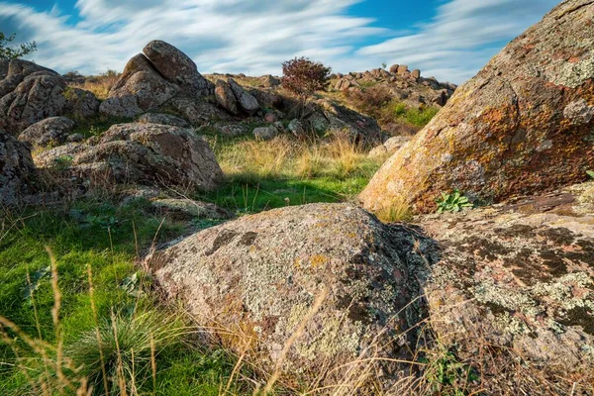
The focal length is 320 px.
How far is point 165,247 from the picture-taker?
10.1 feet

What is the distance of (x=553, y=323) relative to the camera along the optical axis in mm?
1778

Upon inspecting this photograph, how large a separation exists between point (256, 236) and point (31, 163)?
4.22 m

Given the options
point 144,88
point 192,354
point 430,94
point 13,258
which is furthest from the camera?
point 430,94

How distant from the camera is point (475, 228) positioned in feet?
8.91

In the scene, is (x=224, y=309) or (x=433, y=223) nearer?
(x=224, y=309)

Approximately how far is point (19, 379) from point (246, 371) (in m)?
1.21

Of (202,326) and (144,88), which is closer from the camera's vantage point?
(202,326)

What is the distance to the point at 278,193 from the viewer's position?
258 inches

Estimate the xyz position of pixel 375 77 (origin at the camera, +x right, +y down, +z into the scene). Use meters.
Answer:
(10.29, -15.73, 42.22)

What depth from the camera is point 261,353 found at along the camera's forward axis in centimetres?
189

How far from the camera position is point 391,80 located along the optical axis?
40.2 m

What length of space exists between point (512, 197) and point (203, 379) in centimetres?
321

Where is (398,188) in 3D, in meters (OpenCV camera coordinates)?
(1.19, -0.11, 3.78)

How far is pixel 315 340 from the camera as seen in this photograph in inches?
71.4

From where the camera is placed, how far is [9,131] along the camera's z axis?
13180 millimetres

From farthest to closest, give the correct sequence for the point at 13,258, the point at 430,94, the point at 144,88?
the point at 430,94 → the point at 144,88 → the point at 13,258

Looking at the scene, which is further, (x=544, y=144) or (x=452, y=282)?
(x=544, y=144)

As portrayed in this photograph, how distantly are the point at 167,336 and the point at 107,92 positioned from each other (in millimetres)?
18364

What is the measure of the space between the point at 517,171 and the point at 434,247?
1.47m

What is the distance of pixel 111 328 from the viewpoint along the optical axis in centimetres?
198

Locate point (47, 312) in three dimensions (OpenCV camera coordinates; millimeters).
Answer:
(-1732, 792, 2236)

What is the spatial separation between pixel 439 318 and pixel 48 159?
6535 mm
